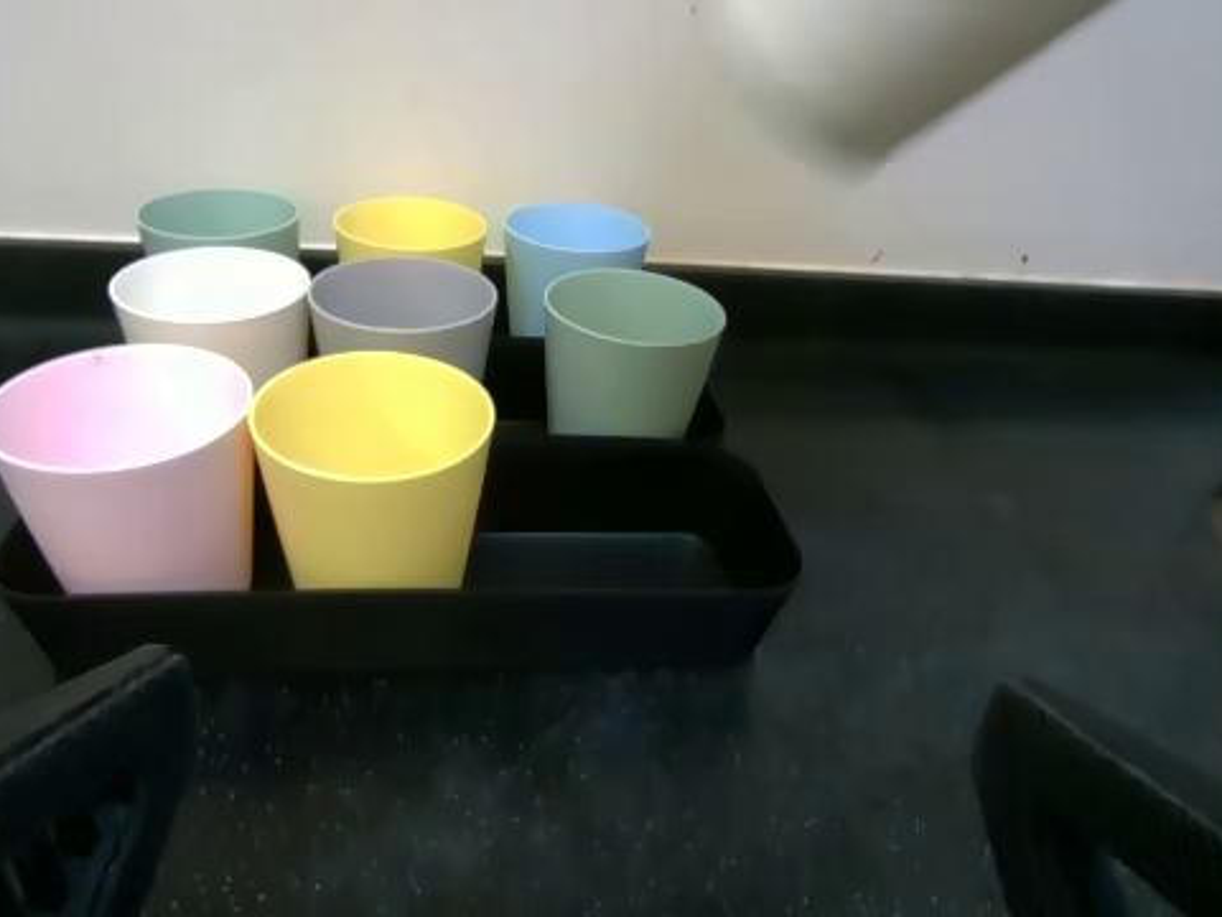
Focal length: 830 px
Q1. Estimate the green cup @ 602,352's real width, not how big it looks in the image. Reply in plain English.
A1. Around 6.5 centimetres across.

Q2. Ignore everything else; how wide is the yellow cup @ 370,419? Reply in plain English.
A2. Around 6.3 centimetres, I'd say.

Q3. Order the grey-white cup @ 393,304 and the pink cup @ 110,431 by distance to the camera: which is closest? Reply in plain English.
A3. Should be the pink cup.

